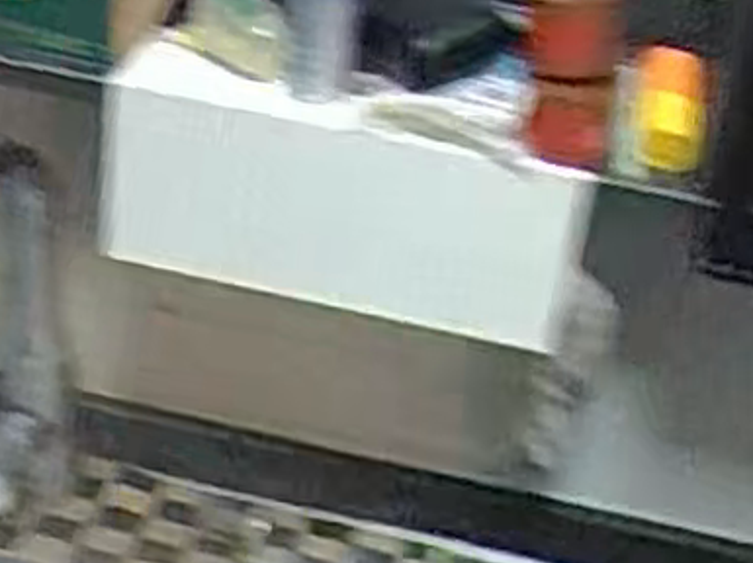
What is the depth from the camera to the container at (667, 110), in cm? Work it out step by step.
Edge pixels: (673, 46), (668, 174)
Actual size across the line of sight ≈ 6.1 cm
Size in pixels = sqrt((673 - 668)^2 + (174 - 46)^2) = 128 px
Focal length ≈ 1330 px
Depth = focal length * actual size / size in pixels = 1330 * 6.1 / 128 = 63.4 cm
